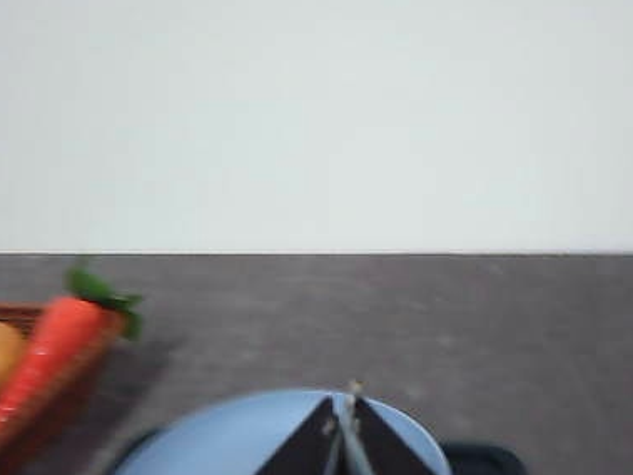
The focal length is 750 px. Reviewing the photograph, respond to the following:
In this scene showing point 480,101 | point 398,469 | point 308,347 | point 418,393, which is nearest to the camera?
point 398,469

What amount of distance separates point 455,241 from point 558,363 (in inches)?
8.79

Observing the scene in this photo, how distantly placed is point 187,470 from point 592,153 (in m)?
0.456

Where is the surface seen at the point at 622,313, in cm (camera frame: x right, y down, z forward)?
(25.4, 6.3, 61.7)

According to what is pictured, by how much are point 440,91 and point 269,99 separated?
0.167 m

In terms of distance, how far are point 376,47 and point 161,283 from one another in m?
0.321

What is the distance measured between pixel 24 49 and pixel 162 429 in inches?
17.97

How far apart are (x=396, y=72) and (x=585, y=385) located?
1.106ft

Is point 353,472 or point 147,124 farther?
point 147,124

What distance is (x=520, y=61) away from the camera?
0.677 metres

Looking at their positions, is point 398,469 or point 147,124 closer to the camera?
point 398,469

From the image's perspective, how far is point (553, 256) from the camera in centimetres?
73.7

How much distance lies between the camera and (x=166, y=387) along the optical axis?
592mm

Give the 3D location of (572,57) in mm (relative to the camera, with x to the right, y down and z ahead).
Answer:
(225, -158, 666)

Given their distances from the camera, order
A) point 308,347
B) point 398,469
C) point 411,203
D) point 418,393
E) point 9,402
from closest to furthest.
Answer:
1. point 398,469
2. point 9,402
3. point 418,393
4. point 308,347
5. point 411,203

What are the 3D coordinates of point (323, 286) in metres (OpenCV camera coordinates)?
(0.007, 0.048, 0.733)

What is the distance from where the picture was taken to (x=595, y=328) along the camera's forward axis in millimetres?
599

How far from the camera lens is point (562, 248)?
0.731 metres

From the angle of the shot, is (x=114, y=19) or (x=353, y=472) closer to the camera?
(x=353, y=472)

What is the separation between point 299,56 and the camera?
726 millimetres

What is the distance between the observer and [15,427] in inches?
18.34

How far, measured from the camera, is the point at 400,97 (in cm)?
71.7

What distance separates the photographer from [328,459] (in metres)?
0.104
